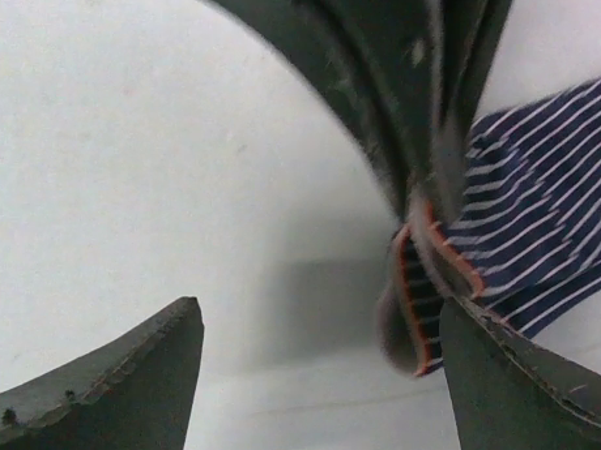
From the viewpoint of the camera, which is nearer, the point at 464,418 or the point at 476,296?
the point at 464,418

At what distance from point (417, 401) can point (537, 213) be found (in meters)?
0.101

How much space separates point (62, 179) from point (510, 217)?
0.179 metres

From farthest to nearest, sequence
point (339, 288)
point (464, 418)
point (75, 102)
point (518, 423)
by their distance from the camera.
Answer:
point (339, 288), point (75, 102), point (464, 418), point (518, 423)

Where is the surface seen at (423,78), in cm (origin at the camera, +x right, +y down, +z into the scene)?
(2.9, -3.5, 13.3)

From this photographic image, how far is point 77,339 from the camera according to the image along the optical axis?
0.174 m

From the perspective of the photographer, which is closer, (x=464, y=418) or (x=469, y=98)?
(x=464, y=418)

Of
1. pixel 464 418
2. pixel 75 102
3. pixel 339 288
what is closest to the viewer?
pixel 464 418

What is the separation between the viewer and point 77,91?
190 mm

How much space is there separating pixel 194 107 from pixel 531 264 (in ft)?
0.497

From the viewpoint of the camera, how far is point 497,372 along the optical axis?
0.323 ft

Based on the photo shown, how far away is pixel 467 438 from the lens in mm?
120

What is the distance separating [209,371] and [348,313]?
0.056 m

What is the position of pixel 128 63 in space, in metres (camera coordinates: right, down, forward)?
(-0.060, -0.056, 0.200)

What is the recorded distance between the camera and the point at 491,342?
10.6 cm

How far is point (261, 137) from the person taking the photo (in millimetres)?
214

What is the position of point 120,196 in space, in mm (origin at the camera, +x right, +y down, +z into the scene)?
(-59, -9, 189)

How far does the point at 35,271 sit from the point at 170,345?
0.256 ft

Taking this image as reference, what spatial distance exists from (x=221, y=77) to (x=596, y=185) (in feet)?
0.595

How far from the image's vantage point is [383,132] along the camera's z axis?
156mm

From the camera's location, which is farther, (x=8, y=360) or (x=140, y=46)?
(x=140, y=46)

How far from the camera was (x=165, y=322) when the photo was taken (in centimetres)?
12.2

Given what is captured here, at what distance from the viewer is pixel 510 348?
10.3cm
